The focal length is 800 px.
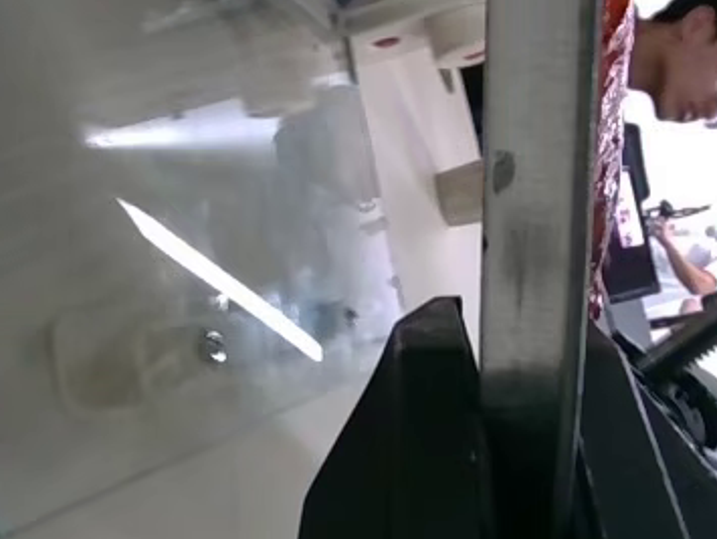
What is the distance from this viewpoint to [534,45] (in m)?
0.059

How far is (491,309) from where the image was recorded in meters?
0.062

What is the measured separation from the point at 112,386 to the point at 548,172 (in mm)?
154

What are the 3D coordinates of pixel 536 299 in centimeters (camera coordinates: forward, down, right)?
(6.0, 0.2, 1.4)

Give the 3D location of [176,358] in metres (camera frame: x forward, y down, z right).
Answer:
(0.213, 0.023, -0.047)

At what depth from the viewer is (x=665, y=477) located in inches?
2.40

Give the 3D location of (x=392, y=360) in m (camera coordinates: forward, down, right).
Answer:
(0.076, 0.009, 0.003)

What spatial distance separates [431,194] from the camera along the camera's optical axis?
56.4 centimetres

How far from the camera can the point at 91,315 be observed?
0.621 ft

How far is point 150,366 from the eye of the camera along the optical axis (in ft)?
0.665

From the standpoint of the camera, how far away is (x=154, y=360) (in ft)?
0.672

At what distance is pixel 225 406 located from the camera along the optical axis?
0.227 metres

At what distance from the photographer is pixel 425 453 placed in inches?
2.48
